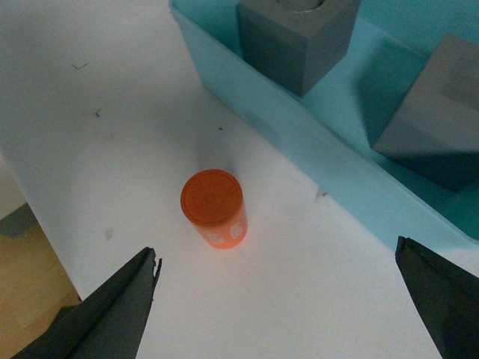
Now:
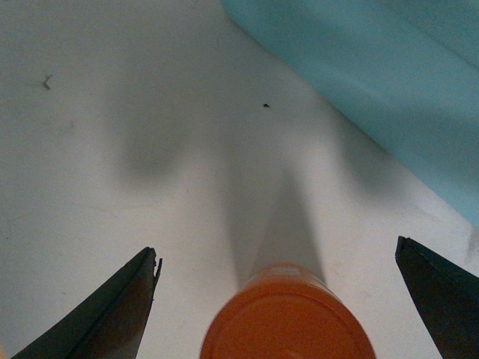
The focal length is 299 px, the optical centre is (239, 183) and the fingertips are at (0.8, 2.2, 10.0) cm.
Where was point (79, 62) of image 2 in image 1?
[117, 103]
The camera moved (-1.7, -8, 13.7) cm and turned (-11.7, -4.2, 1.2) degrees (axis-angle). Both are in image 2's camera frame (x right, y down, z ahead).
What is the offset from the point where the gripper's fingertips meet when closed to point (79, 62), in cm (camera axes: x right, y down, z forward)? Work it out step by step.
Match in image 1: (117, 103)
Lens distortion: small
Without the rotation = (117, 103) rotated by (11.7, 4.2, -1.2) degrees = (131, 39)
Disparity in x = 131 - 79 = 52 px
Pixels from centre = 131 - 239 = -108 px
Depth = (focal length * move right - pixels from centre * move ahead) / disparity = (299 * (-1.7) - (-108) * 13.7) / 52 = (-508.3 - (-1479.6)) / 52 = 971.3 / 52 = 18.7 cm
Right of the camera: about -10.1 cm
Down from the camera: about -7.7 cm
Offset = (right, down, depth) - fingertips = (-10.1, -7.7, 18.7) - (0.8, 2.2, 10.0) = (-10.9, -9.9, 8.7) cm
Is that point where the fingertips would close? no
